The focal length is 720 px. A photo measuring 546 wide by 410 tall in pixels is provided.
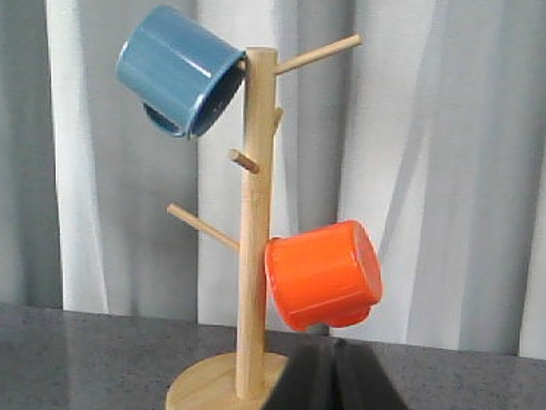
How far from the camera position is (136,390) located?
615 mm

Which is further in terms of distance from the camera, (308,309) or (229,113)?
(229,113)

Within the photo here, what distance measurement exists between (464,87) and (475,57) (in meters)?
0.025

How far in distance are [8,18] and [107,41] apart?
108 millimetres

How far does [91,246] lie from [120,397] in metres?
0.169

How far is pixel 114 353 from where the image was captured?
2.194 feet

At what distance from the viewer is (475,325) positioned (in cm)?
68.8

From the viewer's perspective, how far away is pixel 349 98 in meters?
0.632

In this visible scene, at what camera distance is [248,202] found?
53.4 cm

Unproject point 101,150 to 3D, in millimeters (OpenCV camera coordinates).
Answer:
(-157, -50, 681)

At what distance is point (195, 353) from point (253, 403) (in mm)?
110

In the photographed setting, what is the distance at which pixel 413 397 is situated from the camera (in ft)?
2.000

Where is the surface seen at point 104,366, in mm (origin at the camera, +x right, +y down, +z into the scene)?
(-148, 143, 648)

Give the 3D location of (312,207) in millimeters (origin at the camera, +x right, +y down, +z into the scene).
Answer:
(38, 2, 683)

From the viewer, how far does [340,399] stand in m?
0.093

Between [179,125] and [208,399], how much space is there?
0.225 metres

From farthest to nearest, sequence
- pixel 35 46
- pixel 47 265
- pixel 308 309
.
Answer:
pixel 47 265 → pixel 35 46 → pixel 308 309

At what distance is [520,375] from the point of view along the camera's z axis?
2.121ft

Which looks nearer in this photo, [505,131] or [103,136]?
[505,131]

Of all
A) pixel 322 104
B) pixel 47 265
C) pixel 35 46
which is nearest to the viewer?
pixel 322 104

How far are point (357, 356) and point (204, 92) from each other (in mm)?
394

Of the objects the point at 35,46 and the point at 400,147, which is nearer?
the point at 400,147

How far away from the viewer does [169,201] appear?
724 mm
